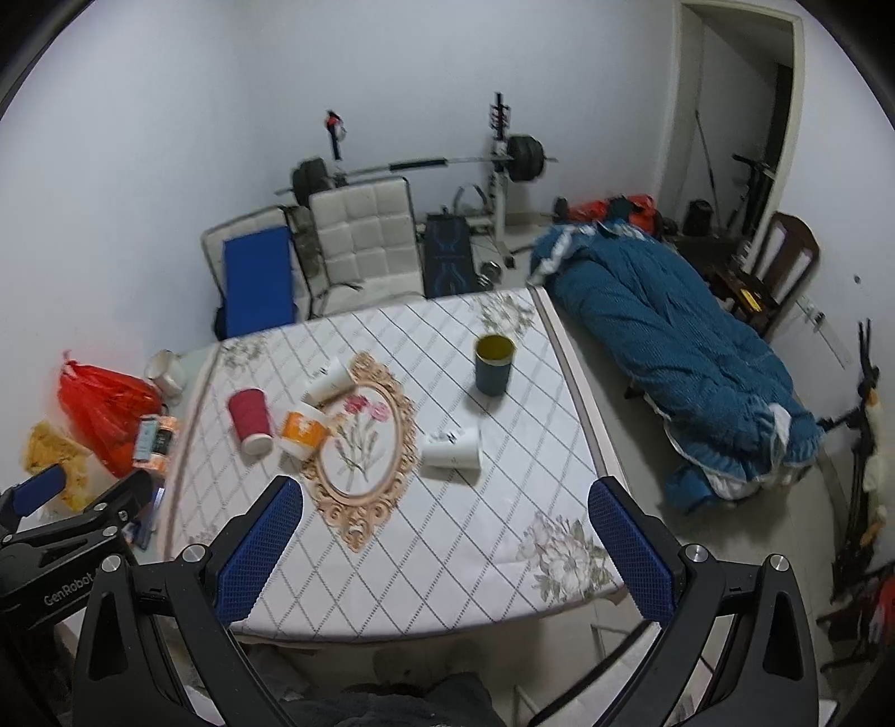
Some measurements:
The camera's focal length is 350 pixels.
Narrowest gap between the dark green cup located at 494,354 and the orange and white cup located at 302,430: 27.4 cm
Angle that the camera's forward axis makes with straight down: 40 degrees
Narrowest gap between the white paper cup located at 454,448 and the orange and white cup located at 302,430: 17.4 cm
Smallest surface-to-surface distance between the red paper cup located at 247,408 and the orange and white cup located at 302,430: 3.6 cm
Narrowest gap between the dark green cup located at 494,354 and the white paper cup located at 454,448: 10.6 cm
